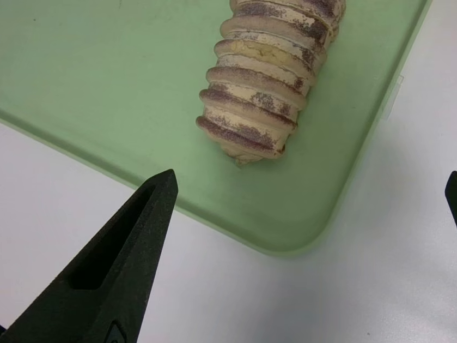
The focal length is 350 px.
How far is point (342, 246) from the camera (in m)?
0.224
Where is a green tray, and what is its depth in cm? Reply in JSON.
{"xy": [81, 70], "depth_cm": 27.4}
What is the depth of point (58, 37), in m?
0.282
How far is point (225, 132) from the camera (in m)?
0.206
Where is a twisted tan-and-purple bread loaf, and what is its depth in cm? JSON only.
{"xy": [280, 31], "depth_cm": 20.1}
